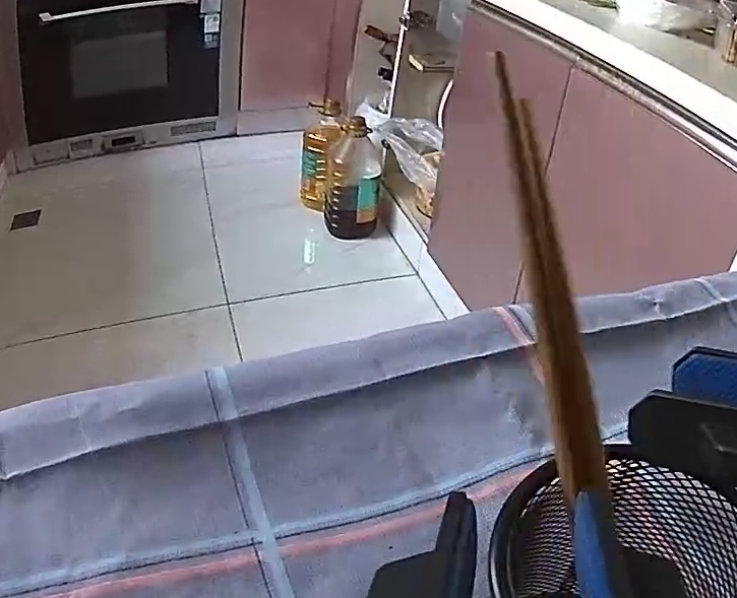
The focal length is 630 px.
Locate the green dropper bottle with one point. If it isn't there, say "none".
none

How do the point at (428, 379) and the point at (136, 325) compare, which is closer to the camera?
The point at (428, 379)

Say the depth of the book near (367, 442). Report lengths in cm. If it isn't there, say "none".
none

